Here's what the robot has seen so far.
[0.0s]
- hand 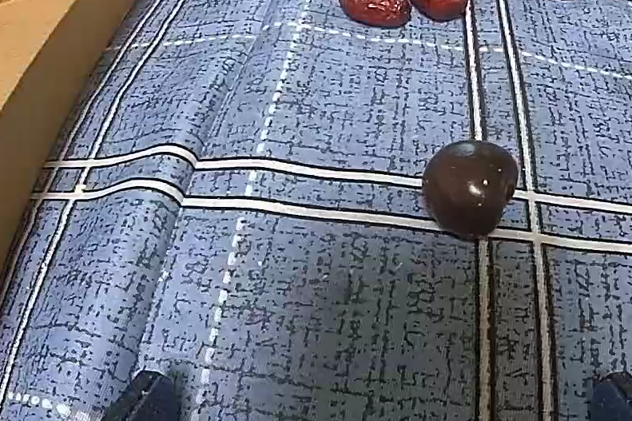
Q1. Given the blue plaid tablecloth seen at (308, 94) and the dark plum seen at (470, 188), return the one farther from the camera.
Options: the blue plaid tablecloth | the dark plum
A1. the blue plaid tablecloth

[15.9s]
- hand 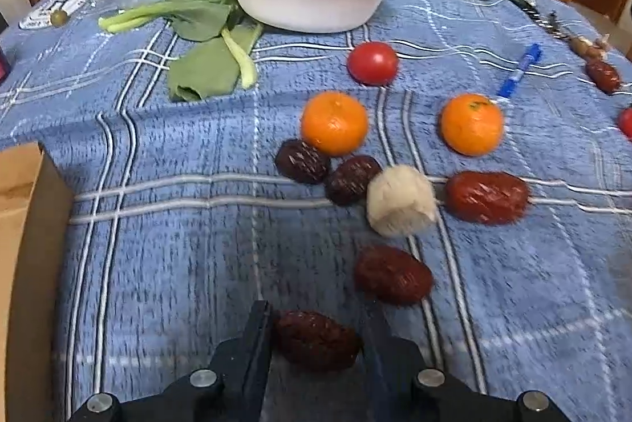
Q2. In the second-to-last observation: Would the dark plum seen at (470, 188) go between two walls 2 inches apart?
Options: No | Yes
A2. Yes

